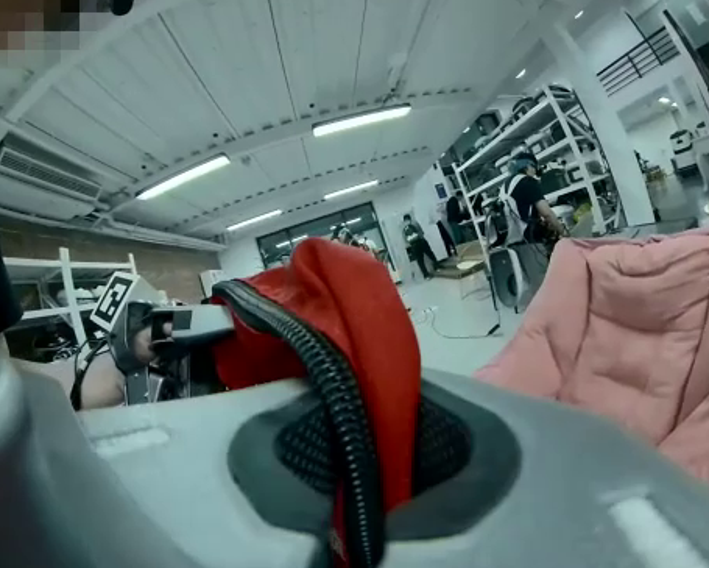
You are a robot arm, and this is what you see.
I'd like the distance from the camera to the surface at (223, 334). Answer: 0.19 meters.
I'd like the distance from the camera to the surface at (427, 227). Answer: 4.55 meters.
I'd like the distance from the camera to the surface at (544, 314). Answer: 0.61 meters.
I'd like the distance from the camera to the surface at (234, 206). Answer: 4.28 meters.
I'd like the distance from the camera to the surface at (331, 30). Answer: 1.29 meters.
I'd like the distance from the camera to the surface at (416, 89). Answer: 2.38 meters.
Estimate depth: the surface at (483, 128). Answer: 3.56 meters.
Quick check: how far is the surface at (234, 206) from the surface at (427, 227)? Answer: 3.91 meters.
